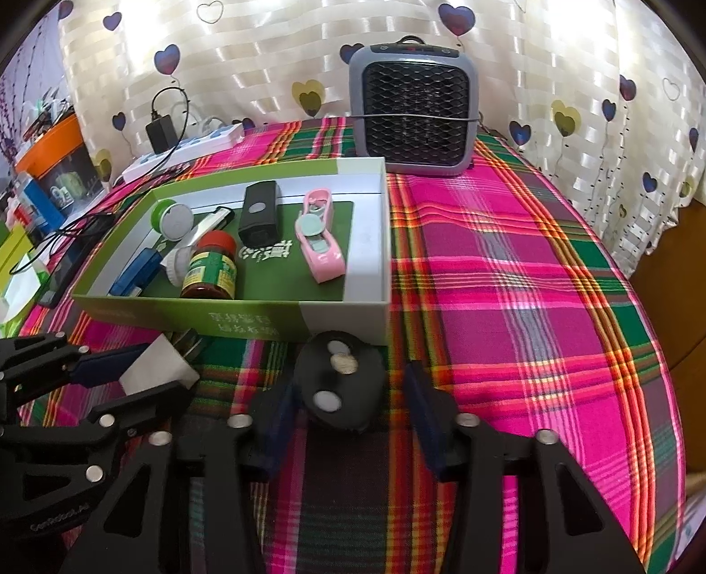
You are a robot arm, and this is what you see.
Distance from the spot at pixel [267, 395] to the spot at pixel [418, 370]? Give it in cm. A rough figure will do.
6 cm
If I drew a straight line from the spot at pixel [545, 411] to the spot at pixel [165, 109], how long would it be? Give it in cm. A rough figure will do.
70 cm
Distance, the spot at pixel [277, 490] to the spot at pixel [459, 153]? Give it in cm. A rough figure will do.
28 cm
What is the depth value of the spot at pixel [277, 490]? Give it in cm. A rough figure will do.
9 cm
Would you say the spot at pixel [165, 109] or the spot at pixel [498, 285] is farther from the camera?
the spot at pixel [165, 109]
Which has the larger distance to the camera, the spot at pixel [418, 370] or the spot at pixel [459, 153]?
the spot at pixel [459, 153]
camera to the spot at pixel [545, 411] distance pls
Give it in cm. A rough figure will do.
10 cm
What's the camera's distance to the spot at pixel [267, 395]? Give it in cm. A rough figure will do.
9 cm
